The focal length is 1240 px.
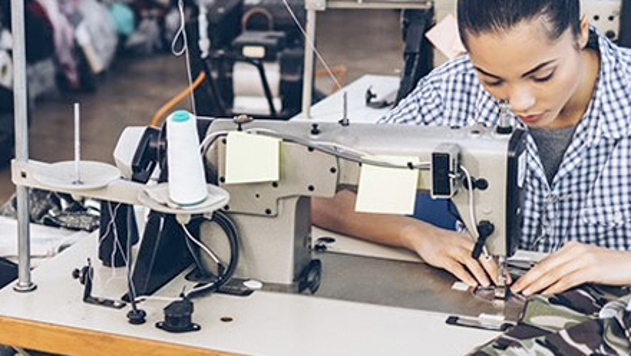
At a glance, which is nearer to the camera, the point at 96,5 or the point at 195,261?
the point at 195,261

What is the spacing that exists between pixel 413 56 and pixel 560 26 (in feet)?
4.23

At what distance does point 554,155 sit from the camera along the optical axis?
1946mm

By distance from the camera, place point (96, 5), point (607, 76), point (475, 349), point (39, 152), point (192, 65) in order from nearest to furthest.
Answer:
point (475, 349) < point (607, 76) < point (192, 65) < point (39, 152) < point (96, 5)

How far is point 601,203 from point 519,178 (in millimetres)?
317

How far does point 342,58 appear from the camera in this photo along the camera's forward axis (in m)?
6.87

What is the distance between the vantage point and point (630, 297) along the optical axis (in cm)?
167

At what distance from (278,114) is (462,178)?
2.21 m

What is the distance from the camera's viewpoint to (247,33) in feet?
13.2

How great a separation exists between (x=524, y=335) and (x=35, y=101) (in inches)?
168

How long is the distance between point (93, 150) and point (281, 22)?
111 centimetres

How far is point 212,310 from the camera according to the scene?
1.68m

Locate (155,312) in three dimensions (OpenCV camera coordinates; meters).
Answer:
(-0.22, 0.18, 1.68)

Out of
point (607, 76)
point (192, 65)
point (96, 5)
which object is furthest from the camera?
point (96, 5)

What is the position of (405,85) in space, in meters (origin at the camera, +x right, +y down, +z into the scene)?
(0.22, -0.22, 2.97)

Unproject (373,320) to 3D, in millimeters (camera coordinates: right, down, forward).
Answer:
(77, 189, 1635)

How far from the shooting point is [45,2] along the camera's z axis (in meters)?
5.46

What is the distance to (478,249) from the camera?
5.55 ft

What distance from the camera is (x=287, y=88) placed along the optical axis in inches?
152

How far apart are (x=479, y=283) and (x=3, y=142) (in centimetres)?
315

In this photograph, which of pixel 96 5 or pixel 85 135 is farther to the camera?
pixel 96 5

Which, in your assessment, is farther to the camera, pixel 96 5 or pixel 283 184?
pixel 96 5

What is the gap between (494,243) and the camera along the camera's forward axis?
168cm
